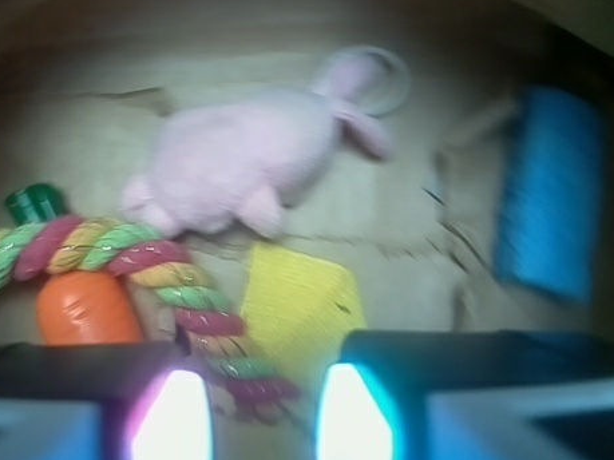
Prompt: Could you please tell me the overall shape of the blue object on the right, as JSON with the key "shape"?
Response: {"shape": "rectangular"}

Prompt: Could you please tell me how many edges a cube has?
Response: A cube has 12 edges.

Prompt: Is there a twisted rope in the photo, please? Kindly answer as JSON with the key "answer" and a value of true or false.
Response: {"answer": true}

Prompt: distance between the pink plush bunny located at (236, 165) and the orange carrot toy located at (87, 306)? Give it in m.
Response: 0.066 m.

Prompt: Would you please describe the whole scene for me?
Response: Several colorful items lie on a worn, brownish surface that looks like cardboard, including a soft plush toy, a twisted rope, a flat yellow piece, a blue object and a rounded orange object. The dark gripper fingers reach in from the bottom of the view, with bright glowing areas near their inner ends. The picture is somewhat blurry, especially towards the edges.

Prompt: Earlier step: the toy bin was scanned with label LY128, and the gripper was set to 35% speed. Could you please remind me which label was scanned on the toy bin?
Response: The label scanned on the toy bin was LY128.

